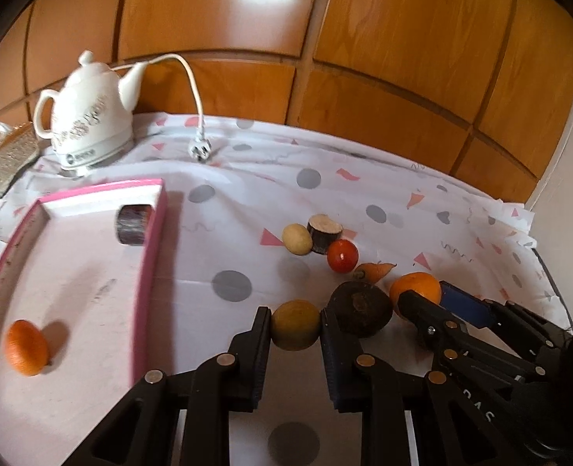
- Identify the one closer to the camera: the pink tray at x=152, y=248 or the yellow-green round fruit at x=296, y=324.
= yellow-green round fruit
- Please give distance of the pink tray at x=152, y=248 from the yellow-green round fruit at x=296, y=324. [mm] Leave out the unit.
= 129
- From where this photo was taken, how far away is the surface at x=416, y=81 (mm)? Leave out the unit.
= 330
- quick check: the surface at x=312, y=112 or the surface at x=223, y=444 closer to cam?
= surface at x=223, y=444
- quick q: the surface at x=178, y=62 under 200 millimetres from the cam? True or false?
= false
- Camera-to-surface at x=459, y=127 range (mm)? Leave out the unit.
= 375
- The surface at x=202, y=390 closer than the surface at x=144, y=219? True or false?
= true
